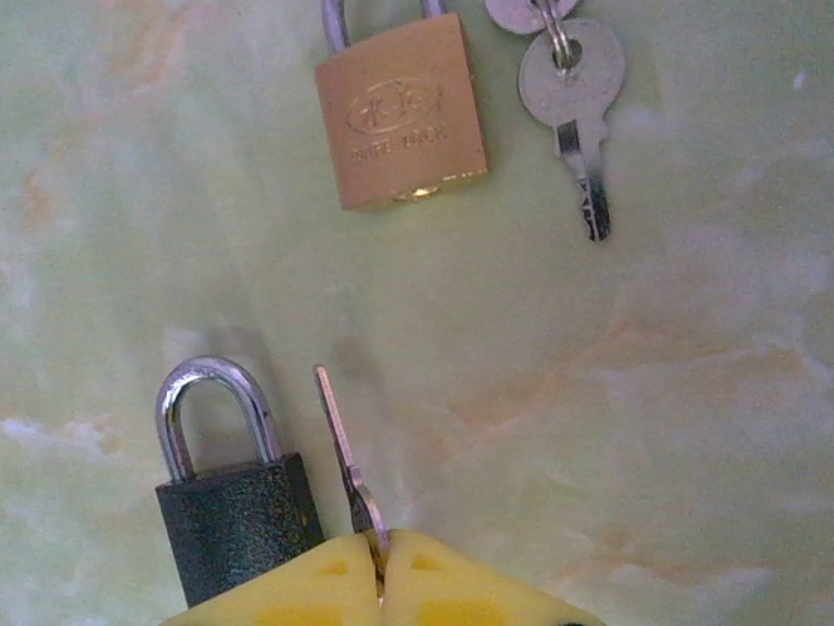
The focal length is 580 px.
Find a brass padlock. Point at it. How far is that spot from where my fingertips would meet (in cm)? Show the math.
Where the fingertips would meet: at (378, 565), depth ≈ 9.3 cm
Brass padlock: at (398, 102), depth ≈ 9.0 cm
Forward = object depth − fingertip depth = 9.0 − 9.3 = -0.3 cm
Right of the fingertips ≈ 0.3 cm
Down from the fingertips ≈ -7.3 cm
Straight-line distance = √(forward² + right² + down²) = √((-0.3)² + 0.3² + (-7.3)²) = 7.3 cm
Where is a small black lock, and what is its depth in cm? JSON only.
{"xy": [242, 519], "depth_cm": 10.7}
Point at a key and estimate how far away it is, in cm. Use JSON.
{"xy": [569, 102], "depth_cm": 8.7}
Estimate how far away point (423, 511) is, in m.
0.106
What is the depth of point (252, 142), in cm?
11.1
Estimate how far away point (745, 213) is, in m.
0.081
